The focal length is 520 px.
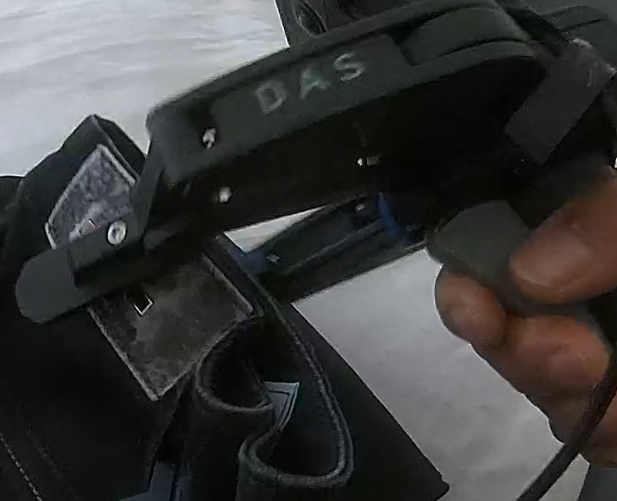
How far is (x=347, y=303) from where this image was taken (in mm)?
320

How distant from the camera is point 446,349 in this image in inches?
12.54

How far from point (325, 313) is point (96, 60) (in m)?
0.350

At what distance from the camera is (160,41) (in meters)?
0.542

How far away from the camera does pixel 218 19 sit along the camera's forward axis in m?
0.657

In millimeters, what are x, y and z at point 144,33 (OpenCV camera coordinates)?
(-180, -260, 553)

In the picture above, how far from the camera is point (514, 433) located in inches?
11.23

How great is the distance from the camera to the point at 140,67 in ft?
1.562

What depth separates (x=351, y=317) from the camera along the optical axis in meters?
0.313

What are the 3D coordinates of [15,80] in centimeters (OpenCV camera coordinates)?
(-25.4, -16.4, 40.0)

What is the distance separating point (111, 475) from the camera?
0.165 metres

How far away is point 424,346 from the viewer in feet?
1.032

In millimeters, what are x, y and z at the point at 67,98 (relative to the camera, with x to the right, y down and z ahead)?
(-197, -135, 396)
